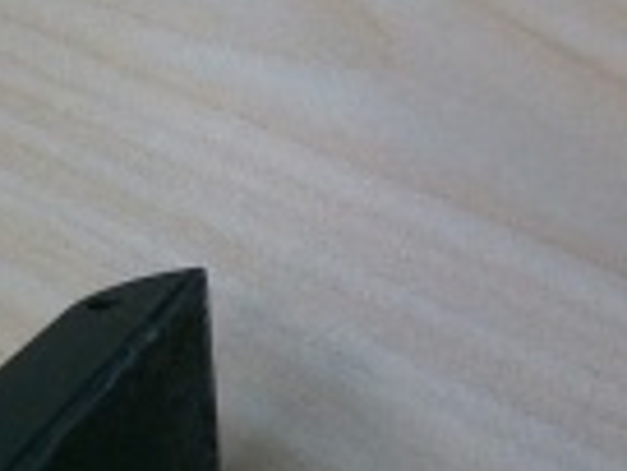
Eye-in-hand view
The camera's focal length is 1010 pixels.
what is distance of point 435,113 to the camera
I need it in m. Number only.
0.126
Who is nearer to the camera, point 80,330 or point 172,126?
point 80,330
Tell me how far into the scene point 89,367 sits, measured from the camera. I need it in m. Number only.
0.073
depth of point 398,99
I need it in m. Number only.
0.128
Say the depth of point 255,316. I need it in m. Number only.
0.115
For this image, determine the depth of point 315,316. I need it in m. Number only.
0.114
